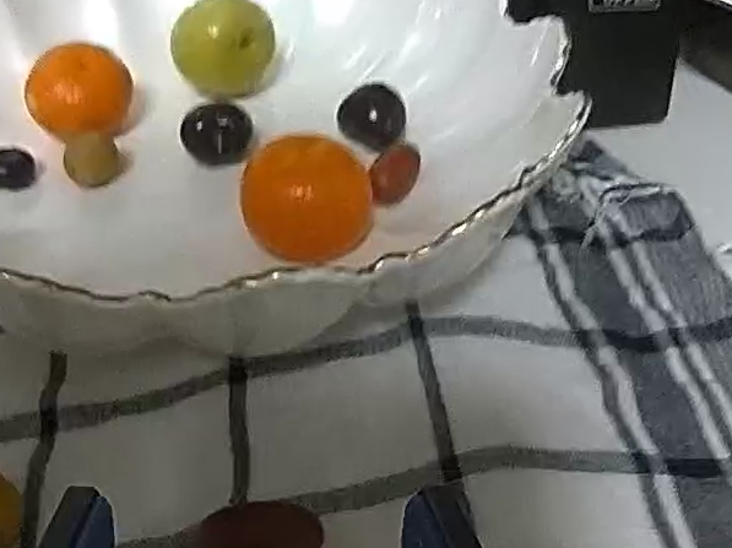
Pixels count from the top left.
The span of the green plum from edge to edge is 2 in.
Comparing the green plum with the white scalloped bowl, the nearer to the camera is the white scalloped bowl.
